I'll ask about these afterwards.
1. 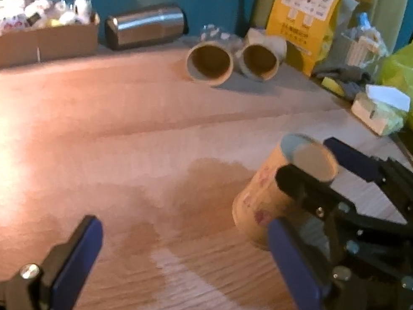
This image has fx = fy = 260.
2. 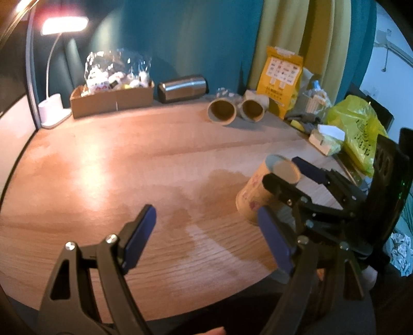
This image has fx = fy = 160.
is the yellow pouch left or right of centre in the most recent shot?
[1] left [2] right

[2]

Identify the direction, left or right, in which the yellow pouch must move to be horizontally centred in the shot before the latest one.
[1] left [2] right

[1]

